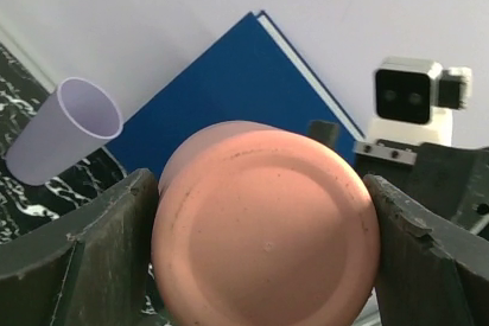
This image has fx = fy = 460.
<question>The gripper's maximum opening is 5cm. Is the cup too wide to go between the fingers?
[1] No [2] Yes</question>
<answer>[2]</answer>
<question>If we moved the cup instead of the camera, which way sideways would it need to go to be horizontally centred in the photo?
[1] right [2] left</question>
<answer>[1]</answer>
